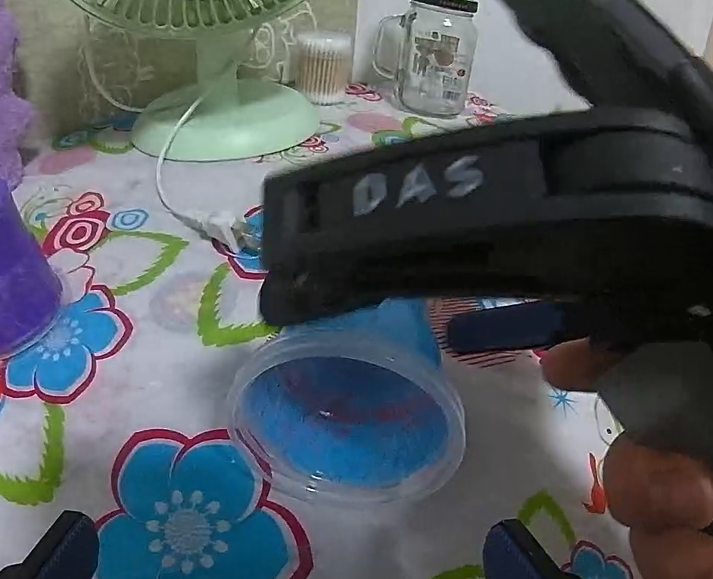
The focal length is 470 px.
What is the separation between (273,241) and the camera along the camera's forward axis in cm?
9.1

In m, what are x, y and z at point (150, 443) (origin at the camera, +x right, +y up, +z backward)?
(-0.085, -0.062, -0.171)

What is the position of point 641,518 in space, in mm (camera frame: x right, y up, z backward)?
(66, -46, -81)

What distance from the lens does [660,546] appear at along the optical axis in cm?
7.5

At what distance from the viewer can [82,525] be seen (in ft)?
0.278

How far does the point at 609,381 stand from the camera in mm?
94

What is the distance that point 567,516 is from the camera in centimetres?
17.0

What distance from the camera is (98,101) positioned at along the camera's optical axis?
0.413m

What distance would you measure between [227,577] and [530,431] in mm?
148

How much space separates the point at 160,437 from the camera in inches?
6.85

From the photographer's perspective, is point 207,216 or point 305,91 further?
point 305,91

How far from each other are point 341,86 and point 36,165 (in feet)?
1.058

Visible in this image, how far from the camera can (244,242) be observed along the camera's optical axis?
0.271 metres

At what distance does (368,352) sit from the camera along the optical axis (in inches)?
5.11

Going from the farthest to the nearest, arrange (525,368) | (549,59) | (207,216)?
(549,59)
(207,216)
(525,368)

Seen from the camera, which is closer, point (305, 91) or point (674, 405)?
point (674, 405)

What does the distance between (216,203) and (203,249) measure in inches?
2.16

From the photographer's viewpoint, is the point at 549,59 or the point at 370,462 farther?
the point at 549,59

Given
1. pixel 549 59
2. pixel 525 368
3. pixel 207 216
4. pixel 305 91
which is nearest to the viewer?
pixel 525 368

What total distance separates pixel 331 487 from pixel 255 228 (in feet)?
0.545

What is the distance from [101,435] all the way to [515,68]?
0.794m

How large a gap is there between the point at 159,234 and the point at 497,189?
0.252 m

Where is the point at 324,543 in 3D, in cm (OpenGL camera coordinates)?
(-1.0, -9.2, -15.1)
